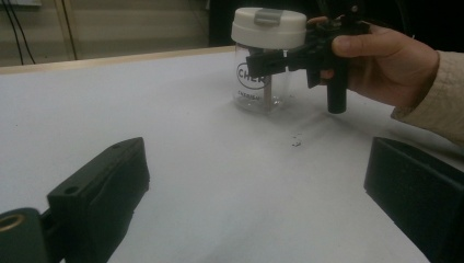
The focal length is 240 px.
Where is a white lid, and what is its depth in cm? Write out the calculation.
Location: (266, 29)
Edge pixels: (232, 25), (304, 31)
Size in the image = sqrt((304 - 232)^2 + (31 - 25)^2) = 72 px
Physical size: about 7.7 cm
Depth = focal length * physical size / size in the image = 240 * 7.7 / 72 = 25.7 cm
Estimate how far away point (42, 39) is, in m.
1.15
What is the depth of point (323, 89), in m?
0.42
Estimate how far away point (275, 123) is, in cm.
30.0
